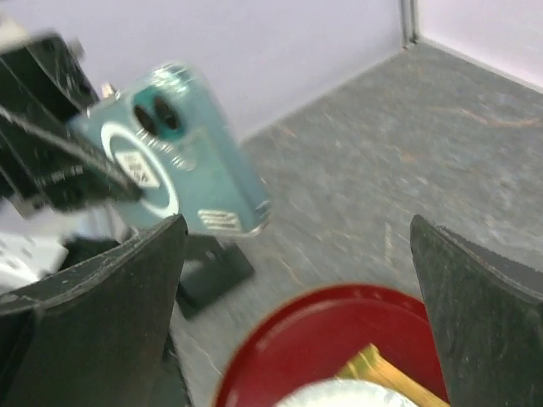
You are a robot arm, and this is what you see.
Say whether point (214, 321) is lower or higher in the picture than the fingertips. lower
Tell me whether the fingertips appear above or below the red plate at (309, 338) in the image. above
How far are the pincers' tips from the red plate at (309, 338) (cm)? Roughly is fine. 37
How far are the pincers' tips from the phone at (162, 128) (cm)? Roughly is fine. 6
